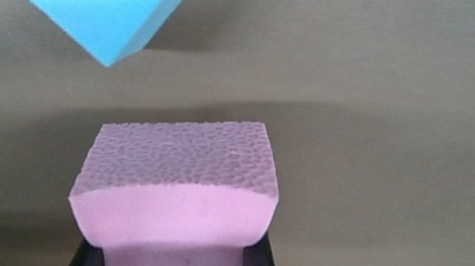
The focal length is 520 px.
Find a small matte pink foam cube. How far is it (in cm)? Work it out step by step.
Position in the image: (194, 184)
Endpoints: (74, 186), (276, 184)
Apparent span = √((276 − 74)² + (186 − 184)²) = 202 px
Physical span ≈ 5.7 cm
Distance = focal length × physical span ÷ apparent span = 520 × 5.7 ÷ 202 = 14.7 cm
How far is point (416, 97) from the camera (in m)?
0.24
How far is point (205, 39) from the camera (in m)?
0.25
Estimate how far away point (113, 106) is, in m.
0.25
